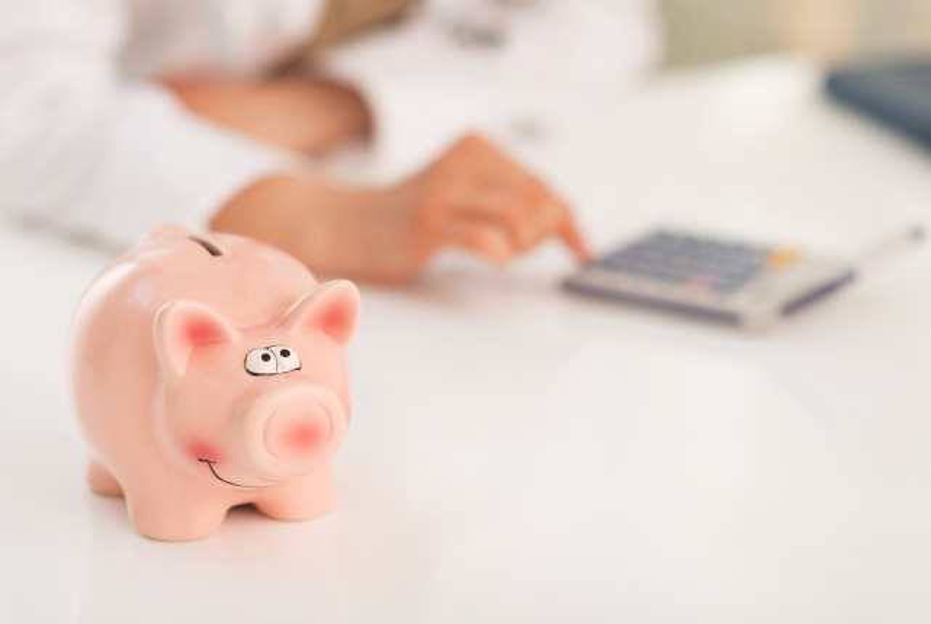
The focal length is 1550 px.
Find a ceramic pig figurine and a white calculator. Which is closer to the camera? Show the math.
Ceramic pig figurine: at (211, 380), depth ≈ 51.0 cm
White calculator: at (713, 276), depth ≈ 76.5 cm
Compare the depths: 51.0 < 76.5
Closer to the camera: ceramic pig figurine
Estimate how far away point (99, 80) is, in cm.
85.8
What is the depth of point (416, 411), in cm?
64.5
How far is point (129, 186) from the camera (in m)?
0.82
